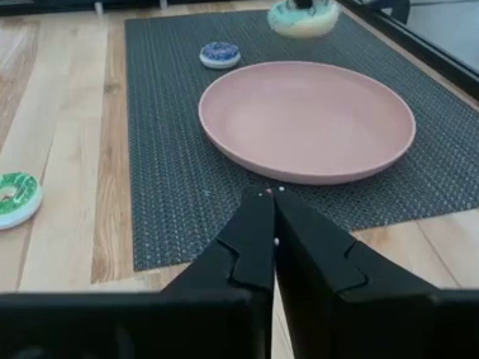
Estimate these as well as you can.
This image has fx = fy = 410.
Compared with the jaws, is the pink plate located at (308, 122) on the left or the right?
right
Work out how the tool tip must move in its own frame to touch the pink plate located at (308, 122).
right by 0.063 m; down by 0.075 m; forward by 0.283 m
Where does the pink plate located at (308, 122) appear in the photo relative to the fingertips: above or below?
above
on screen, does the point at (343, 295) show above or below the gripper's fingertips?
below
